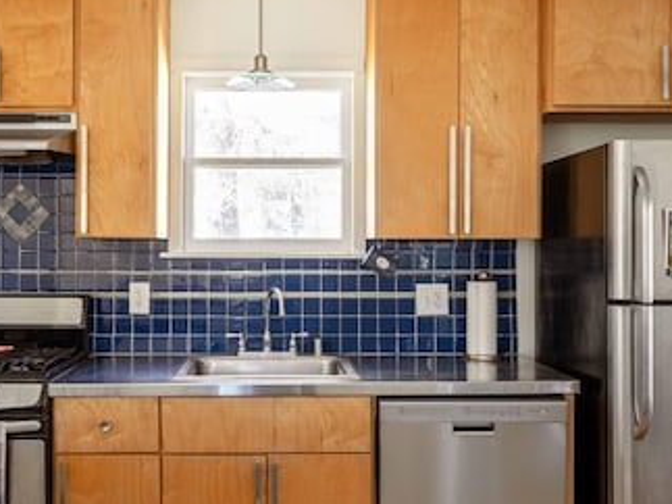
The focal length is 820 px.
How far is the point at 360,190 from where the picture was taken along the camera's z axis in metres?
3.28

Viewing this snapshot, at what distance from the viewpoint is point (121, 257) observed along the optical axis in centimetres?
319

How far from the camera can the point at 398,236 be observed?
2.96 metres

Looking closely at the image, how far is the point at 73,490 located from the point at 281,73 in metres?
1.73

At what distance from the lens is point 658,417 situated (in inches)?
100

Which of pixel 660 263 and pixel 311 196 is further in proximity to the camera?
pixel 311 196

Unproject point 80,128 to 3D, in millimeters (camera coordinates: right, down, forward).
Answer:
(-907, -438, 2836)

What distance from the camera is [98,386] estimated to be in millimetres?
2496

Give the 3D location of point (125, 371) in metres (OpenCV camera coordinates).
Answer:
(-0.71, 0.41, 2.72)

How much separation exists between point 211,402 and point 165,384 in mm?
155

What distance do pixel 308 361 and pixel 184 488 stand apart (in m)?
0.78

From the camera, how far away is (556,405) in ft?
8.77

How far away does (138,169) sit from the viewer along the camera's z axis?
113 inches

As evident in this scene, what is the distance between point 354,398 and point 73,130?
1344 millimetres

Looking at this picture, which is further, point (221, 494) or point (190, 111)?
point (190, 111)

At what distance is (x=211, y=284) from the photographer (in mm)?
3223

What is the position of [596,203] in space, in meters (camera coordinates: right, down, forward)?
(0.80, -0.15, 2.64)

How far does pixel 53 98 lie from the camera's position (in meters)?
2.82

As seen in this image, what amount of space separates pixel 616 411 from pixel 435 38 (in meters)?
1.38

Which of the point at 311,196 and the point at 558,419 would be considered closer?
the point at 558,419

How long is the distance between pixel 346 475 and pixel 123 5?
1777 millimetres
